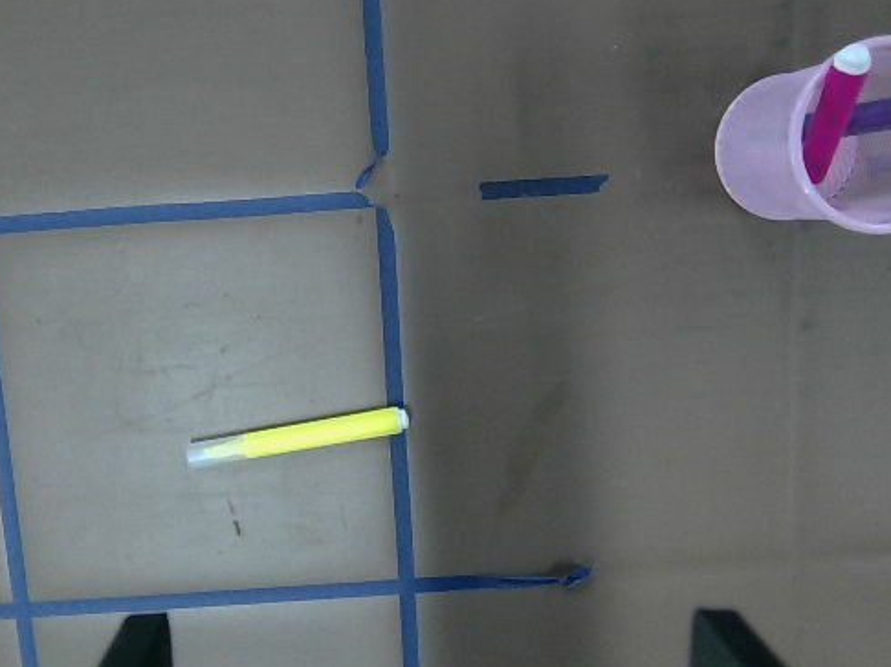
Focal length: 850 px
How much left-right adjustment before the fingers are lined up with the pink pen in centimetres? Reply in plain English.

19.8 centimeters to the right.

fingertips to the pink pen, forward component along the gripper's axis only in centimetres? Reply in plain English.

Around 22.7 centimeters forward.

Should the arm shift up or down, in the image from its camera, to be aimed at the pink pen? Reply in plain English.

Up, toward the pink pen.

